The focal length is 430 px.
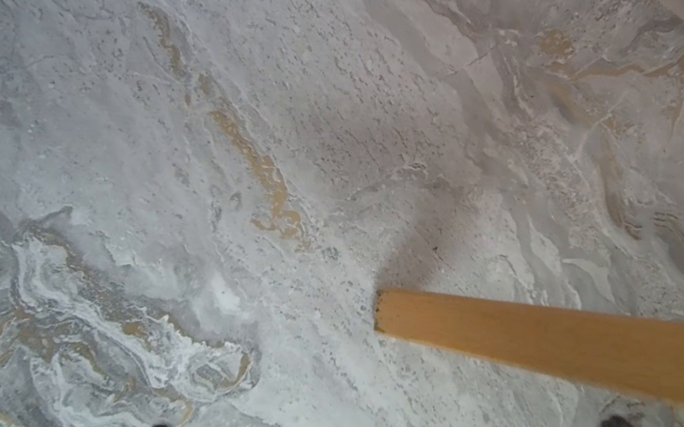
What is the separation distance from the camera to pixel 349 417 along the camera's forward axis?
0.192 m

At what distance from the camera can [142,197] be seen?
18.9 cm

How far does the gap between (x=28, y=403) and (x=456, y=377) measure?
173 mm

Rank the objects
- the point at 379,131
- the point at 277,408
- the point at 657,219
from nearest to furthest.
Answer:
1. the point at 277,408
2. the point at 379,131
3. the point at 657,219

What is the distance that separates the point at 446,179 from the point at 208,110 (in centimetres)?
11.6

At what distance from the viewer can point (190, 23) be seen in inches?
7.88

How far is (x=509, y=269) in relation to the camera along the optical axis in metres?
0.211

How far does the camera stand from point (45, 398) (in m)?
0.177

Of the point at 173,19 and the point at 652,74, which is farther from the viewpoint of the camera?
the point at 652,74

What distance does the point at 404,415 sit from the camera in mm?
196

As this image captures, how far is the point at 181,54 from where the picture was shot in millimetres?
198

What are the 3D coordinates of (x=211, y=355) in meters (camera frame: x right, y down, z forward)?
(-0.053, 0.055, 0.187)

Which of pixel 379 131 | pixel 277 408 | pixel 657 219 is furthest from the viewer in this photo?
pixel 657 219

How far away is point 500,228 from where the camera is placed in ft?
0.698

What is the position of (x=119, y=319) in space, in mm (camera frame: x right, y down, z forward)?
(-88, 39, 183)

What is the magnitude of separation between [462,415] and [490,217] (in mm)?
91

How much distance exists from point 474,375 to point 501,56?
0.158 meters

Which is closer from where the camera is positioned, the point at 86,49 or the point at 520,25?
the point at 86,49

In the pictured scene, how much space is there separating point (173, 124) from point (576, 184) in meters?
0.206

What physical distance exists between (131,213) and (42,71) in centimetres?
6.6

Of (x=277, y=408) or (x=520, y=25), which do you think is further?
(x=520, y=25)

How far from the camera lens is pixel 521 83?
0.224 m

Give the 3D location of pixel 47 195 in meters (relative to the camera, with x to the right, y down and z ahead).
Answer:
(-0.116, -0.007, 0.184)
